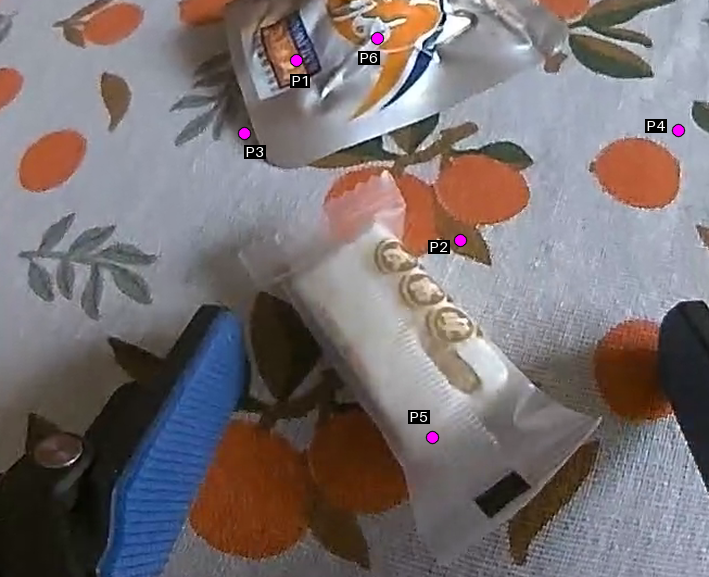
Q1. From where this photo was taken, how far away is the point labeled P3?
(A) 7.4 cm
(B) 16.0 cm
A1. (B) 16.0 cm

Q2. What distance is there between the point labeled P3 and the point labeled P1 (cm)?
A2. 2.3 cm

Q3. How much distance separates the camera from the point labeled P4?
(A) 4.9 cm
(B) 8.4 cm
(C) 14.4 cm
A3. (C) 14.4 cm

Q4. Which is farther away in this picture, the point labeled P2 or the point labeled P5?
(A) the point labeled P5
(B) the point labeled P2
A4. (B) the point labeled P2

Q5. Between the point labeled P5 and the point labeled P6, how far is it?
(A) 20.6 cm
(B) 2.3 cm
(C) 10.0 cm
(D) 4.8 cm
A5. (C) 10.0 cm

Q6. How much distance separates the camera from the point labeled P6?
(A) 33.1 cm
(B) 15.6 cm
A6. (B) 15.6 cm

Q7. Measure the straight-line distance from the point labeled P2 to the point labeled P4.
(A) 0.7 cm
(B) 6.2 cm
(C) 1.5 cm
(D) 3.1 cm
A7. (B) 6.2 cm

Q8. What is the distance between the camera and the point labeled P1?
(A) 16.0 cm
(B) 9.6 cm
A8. (A) 16.0 cm

